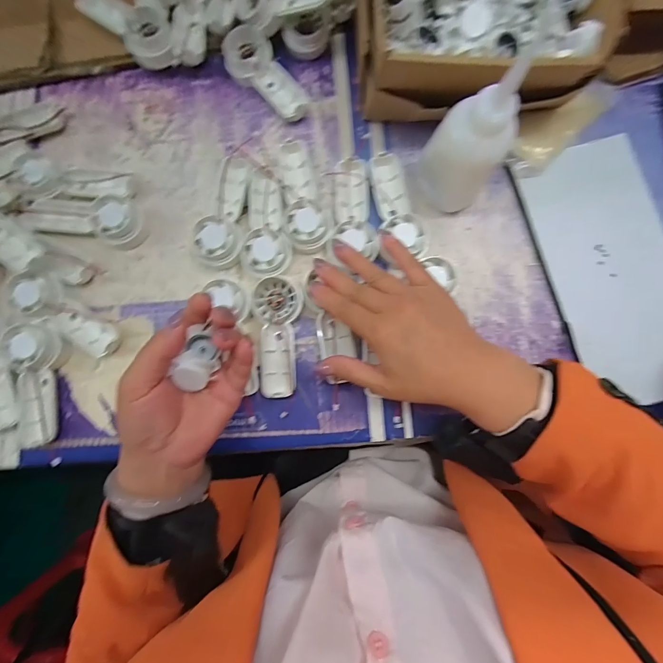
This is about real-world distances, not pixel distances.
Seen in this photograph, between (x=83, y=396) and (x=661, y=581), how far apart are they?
1.552 ft

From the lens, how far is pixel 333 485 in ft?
1.047

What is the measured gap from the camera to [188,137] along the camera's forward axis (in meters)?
0.361

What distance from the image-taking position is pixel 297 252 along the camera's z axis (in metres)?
0.333

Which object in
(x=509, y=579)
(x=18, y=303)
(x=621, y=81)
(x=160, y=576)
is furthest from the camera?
(x=621, y=81)

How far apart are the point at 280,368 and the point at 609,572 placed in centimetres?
28.2

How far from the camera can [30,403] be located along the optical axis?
0.997 ft

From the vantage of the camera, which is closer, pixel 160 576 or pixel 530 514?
pixel 160 576

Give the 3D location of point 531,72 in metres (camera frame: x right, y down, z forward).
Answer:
(0.165, -0.213, 0.277)

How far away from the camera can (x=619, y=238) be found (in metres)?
0.331

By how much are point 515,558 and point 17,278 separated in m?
0.457

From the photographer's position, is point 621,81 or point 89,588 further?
point 621,81

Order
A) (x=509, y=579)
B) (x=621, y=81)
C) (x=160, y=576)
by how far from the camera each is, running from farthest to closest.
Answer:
(x=621, y=81)
(x=160, y=576)
(x=509, y=579)

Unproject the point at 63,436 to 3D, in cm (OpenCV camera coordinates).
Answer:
(-24.8, 9.8, 31.1)

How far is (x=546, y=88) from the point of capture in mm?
287

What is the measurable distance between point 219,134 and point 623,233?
426 mm

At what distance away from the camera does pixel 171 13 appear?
0.349 meters

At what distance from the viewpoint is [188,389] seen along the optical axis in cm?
24.2

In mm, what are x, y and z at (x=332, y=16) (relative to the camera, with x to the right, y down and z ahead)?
(1, -322, 343)

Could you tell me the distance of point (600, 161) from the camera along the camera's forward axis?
341mm

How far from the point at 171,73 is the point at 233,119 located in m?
0.086

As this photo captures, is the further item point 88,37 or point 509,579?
point 88,37

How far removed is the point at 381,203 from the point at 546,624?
32.2cm
